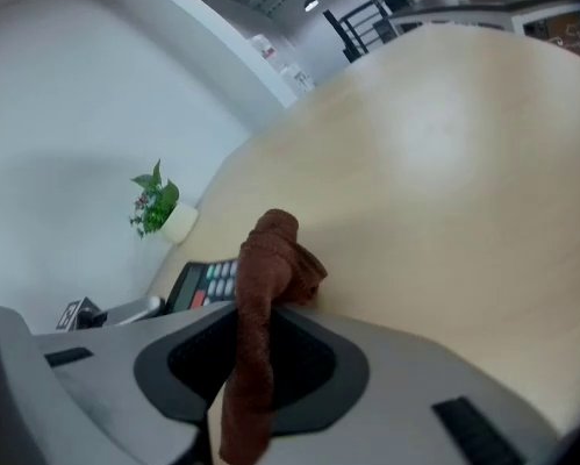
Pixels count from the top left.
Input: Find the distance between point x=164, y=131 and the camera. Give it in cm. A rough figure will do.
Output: Looks like 56 centimetres.
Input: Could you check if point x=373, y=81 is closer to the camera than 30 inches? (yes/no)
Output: Yes
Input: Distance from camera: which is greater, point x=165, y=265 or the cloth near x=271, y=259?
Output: Point x=165, y=265, I'd say.
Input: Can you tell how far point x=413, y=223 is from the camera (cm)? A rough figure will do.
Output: It's 12 centimetres away.
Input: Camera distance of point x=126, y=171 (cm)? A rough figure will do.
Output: Its depth is about 42 centimetres.
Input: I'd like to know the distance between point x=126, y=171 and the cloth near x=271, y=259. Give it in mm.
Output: About 675 millimetres, straight-line.
